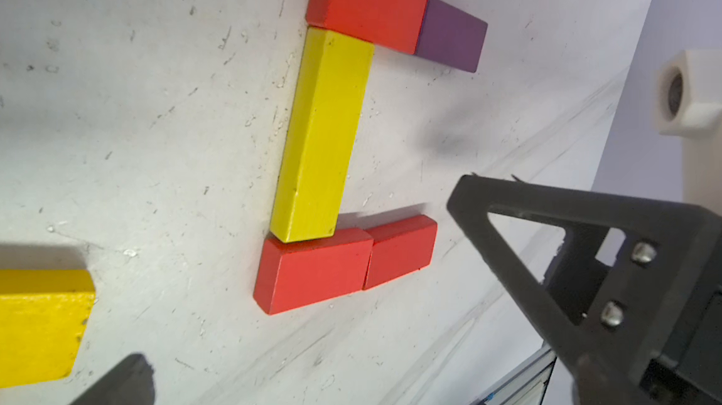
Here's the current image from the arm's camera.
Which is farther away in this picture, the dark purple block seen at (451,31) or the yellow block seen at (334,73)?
dark purple block
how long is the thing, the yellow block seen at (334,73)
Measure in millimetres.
89
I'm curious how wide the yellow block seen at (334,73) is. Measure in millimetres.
31
